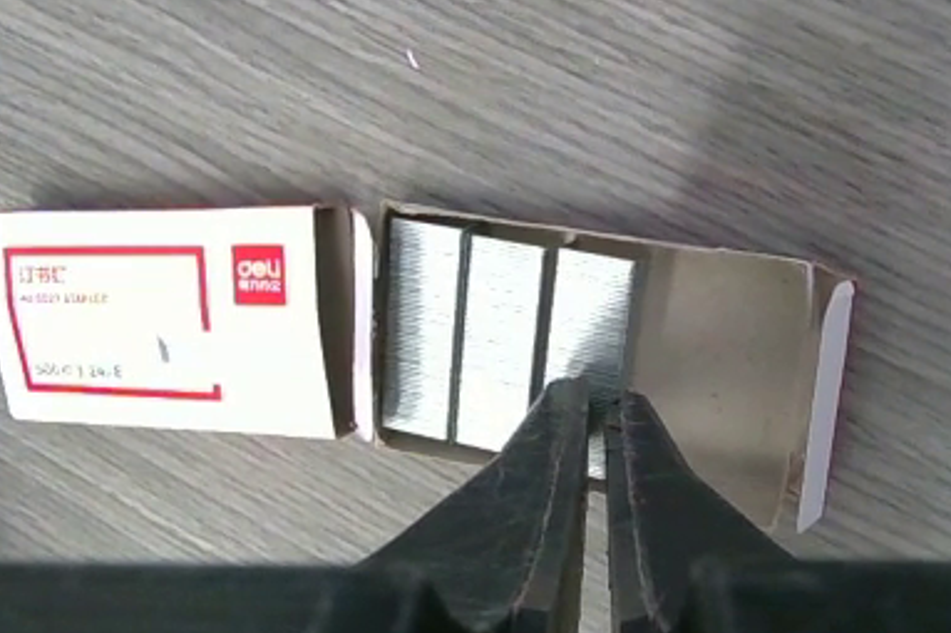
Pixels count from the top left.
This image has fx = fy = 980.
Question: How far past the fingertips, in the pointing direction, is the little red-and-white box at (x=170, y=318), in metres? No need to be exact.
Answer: About 0.02 metres along the axis.

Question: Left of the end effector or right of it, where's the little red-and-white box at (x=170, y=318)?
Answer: Left, that's it.

